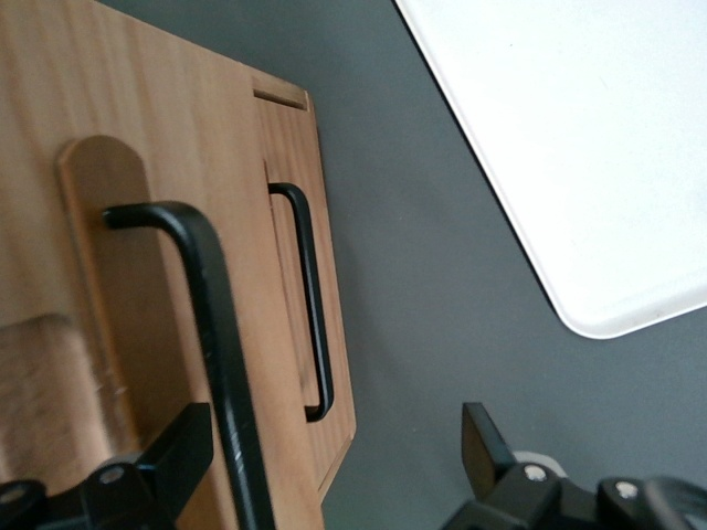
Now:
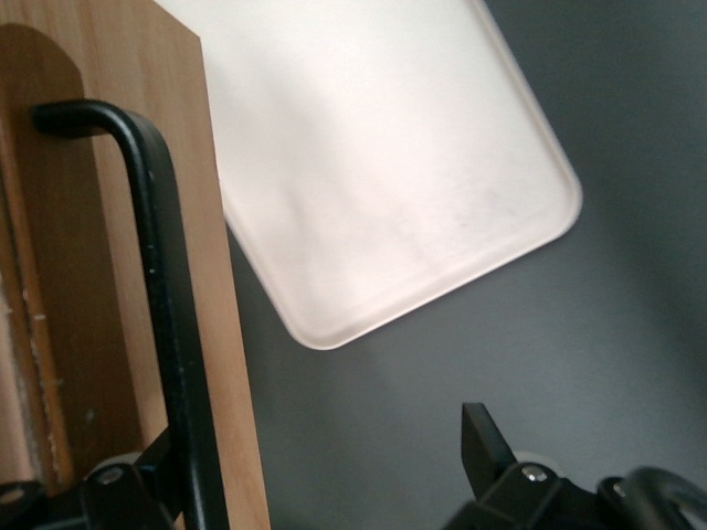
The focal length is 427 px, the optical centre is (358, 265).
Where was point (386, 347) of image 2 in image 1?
[672, 337]
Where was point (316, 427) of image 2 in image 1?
[573, 415]
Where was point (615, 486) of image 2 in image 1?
on the gripper
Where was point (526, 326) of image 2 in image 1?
out of view
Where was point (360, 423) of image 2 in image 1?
[628, 415]
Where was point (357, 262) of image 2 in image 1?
[649, 243]
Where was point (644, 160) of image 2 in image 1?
out of view
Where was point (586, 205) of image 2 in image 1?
out of view
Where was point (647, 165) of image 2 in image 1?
out of view
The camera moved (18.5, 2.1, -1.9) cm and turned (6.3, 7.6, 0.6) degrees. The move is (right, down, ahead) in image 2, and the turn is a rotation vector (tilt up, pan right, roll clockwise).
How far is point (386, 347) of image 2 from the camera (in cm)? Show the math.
In image 1: (672, 337)
Lens distortion: small
Without the rotation = (672, 337) rotated by (-6.3, -7.6, -0.6) degrees = (599, 375)
Disparity in x = 599 - 386 = 213 px
Pixels from centre = 599 - 358 = 241 px
Depth = (focal length × move right - pixels from centre × move ahead) / disparity = (427 × 18.5 - 241 × (-1.9)) / 213 = (7899.5 - (-457.9)) / 213 = 8357.4 / 213 = 39.2 cm
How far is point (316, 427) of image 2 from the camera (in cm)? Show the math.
In image 1: (573, 415)
Lens distortion: small
Without the rotation = (573, 415) rotated by (-6.3, -7.6, -0.6) degrees = (515, 458)
Disparity in x = 515 - 316 = 199 px
Pixels from centre = 515 - 358 = 157 px
Depth = (focal length × move right - pixels from centre × move ahead) / disparity = (427 × 18.5 - 157 × (-1.9)) / 199 = (7899.5 - (-298.3)) / 199 = 8197.8 / 199 = 41.2 cm
